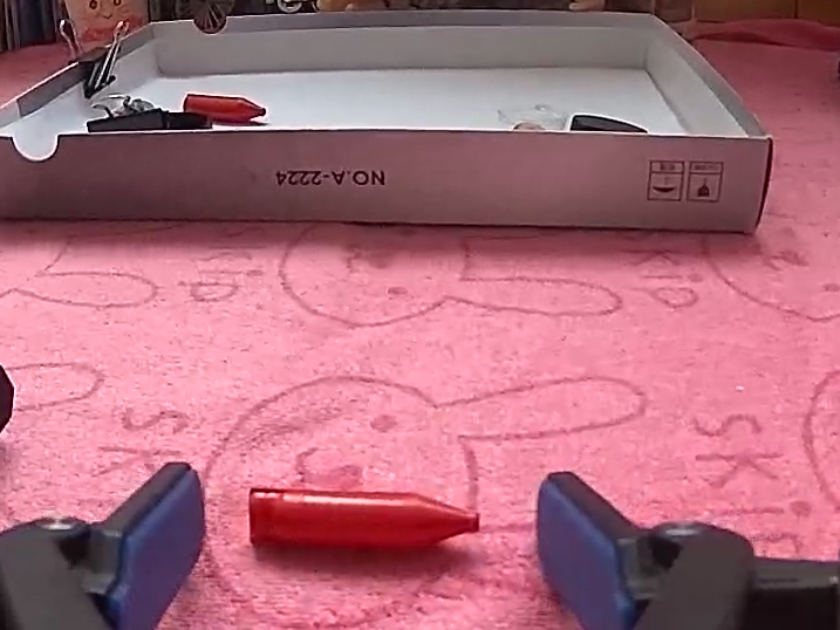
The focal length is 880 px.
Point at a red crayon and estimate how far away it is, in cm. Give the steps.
Position in the image: (286, 518)
Endpoints: (250, 516), (478, 523)
Apparent size = √((478 - 250)² + (523 - 516)²) = 228 px
True size ≈ 4.5 cm
Depth = focal length · true size / apparent size = 880 · 4.5 / 228 = 17.4 cm
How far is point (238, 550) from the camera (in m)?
0.170
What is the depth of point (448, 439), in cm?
20.2
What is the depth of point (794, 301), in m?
0.248
